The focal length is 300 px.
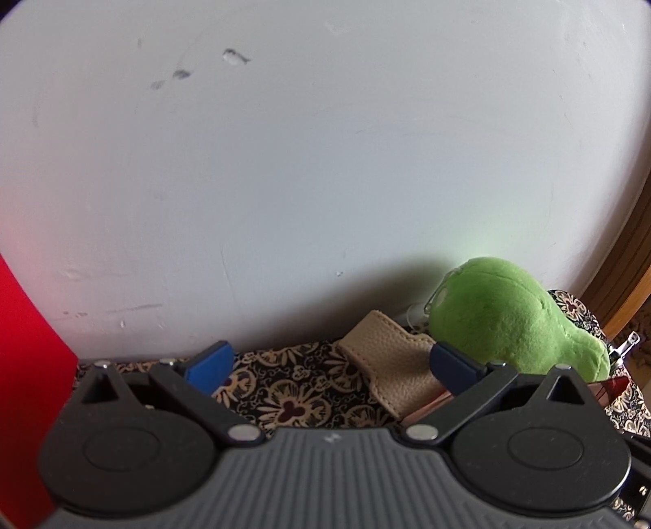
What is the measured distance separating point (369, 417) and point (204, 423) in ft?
0.54

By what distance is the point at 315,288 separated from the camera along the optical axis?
22.7cm

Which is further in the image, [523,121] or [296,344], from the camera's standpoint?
[296,344]

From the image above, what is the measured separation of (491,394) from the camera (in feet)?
0.24

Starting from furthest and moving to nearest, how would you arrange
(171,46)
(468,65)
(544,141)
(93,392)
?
(544,141)
(468,65)
(171,46)
(93,392)

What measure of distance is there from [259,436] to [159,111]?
0.501ft

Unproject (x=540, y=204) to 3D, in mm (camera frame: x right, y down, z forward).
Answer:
(207, -69, 240)

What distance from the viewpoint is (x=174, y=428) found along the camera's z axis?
0.188ft

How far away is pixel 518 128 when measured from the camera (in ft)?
0.59

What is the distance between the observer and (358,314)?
0.26 m

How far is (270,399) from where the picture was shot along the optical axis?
0.21 m

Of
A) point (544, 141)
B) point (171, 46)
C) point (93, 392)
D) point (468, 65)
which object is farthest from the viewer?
point (544, 141)

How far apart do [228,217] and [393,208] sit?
107mm

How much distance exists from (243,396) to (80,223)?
0.17 m

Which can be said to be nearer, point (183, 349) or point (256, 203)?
point (256, 203)

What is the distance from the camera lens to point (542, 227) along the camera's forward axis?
26.2cm

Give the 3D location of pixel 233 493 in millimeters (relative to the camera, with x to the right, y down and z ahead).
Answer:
(-17, 39, 42)

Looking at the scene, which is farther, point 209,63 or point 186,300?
point 186,300

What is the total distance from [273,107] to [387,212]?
0.334ft

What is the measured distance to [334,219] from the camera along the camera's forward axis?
19.2cm

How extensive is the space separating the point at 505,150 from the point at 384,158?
0.349ft

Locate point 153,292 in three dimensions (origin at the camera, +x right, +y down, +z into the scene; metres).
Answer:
(-0.127, 0.013, 0.191)

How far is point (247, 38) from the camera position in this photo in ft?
0.36
